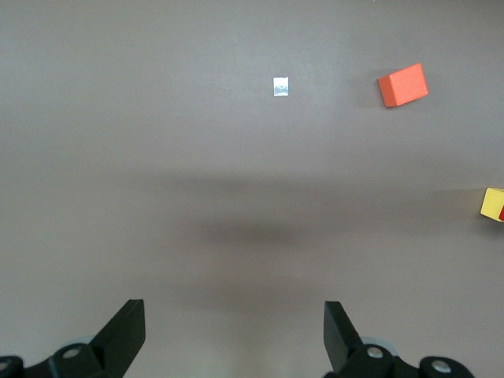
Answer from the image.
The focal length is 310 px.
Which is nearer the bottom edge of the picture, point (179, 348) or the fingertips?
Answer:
Point (179, 348) is closer to the bottom edge than the fingertips.
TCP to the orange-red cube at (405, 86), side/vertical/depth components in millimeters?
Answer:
The fingertips need to go 241 millimeters right, 198 millimeters up and 319 millimeters forward.
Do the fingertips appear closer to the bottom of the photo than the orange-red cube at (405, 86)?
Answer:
Yes.
